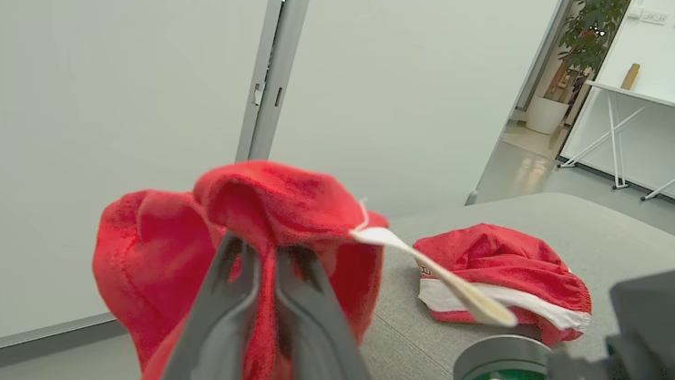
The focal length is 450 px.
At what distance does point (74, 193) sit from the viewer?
0.58 meters

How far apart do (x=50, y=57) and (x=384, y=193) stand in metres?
0.86

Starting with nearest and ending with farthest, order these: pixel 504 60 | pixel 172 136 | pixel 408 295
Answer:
1. pixel 408 295
2. pixel 172 136
3. pixel 504 60

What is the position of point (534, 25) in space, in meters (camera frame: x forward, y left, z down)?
(1.360, -0.541, -0.460)

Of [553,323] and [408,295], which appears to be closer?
[553,323]

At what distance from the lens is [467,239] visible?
0.52 meters

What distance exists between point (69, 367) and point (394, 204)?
0.87m

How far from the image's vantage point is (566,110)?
15.565 ft

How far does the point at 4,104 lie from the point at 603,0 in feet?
16.13

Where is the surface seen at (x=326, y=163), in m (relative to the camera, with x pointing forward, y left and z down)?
(0.959, 0.024, -0.056)

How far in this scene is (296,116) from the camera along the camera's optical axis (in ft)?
2.78

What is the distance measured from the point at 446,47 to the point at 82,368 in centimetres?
101.4

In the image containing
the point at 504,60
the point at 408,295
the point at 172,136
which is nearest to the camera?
the point at 408,295

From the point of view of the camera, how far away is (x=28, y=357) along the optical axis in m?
0.65

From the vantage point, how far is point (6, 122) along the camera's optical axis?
48.1 centimetres

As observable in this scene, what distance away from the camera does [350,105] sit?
3.099 feet

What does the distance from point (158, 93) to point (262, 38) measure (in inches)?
7.85

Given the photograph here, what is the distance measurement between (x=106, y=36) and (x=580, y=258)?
813 millimetres

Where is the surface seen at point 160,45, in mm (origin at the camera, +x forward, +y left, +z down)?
(593, 245, -205)

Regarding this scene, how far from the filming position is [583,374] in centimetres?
9.7

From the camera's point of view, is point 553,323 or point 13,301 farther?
point 13,301

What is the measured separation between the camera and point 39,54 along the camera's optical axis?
18.92 inches
